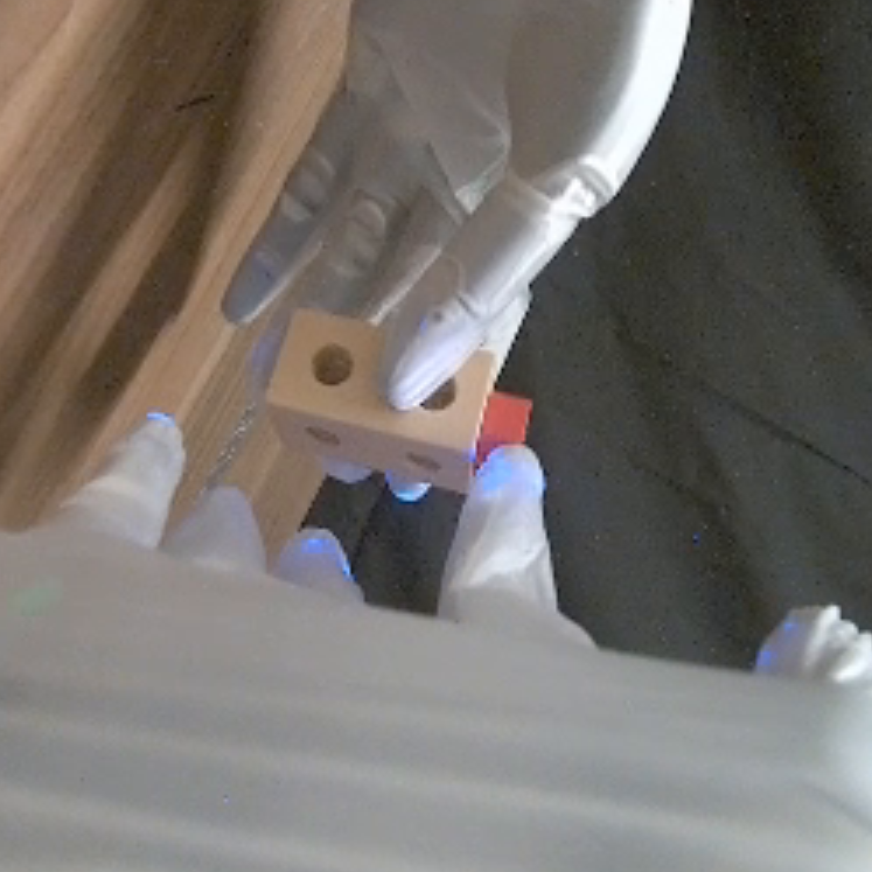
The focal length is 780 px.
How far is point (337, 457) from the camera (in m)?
0.233
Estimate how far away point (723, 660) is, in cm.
68.7
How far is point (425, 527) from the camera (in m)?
0.698
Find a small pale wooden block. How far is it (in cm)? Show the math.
Pixel: (334, 414)
Opposite edges: (275, 375), (479, 424)
Span in the image = sqrt((479 - 275)**2 + (424 - 375)**2) = 210 px
Real span ~ 5.8 cm
Depth = focal length * real span / span in the image = 780 * 5.8 / 210 = 21.5 cm
